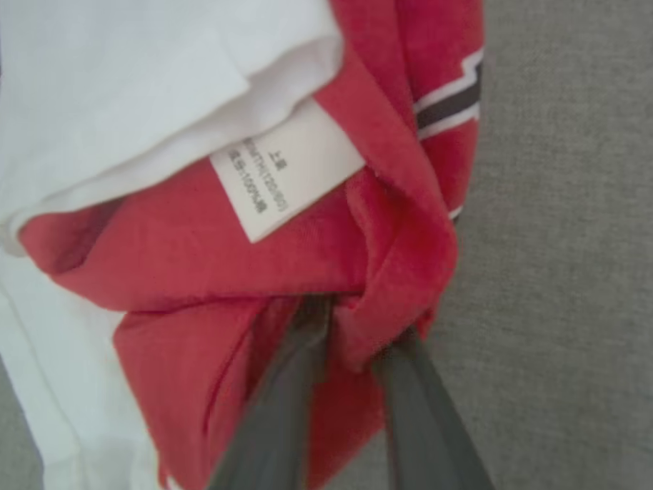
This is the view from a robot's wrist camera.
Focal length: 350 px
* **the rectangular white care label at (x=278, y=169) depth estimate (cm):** 8.0
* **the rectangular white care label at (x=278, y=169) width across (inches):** 0.8
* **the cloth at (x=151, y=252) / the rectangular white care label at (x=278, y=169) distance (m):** 0.041
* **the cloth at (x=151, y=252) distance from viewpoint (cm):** 9.0
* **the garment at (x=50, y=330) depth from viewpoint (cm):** 12.9
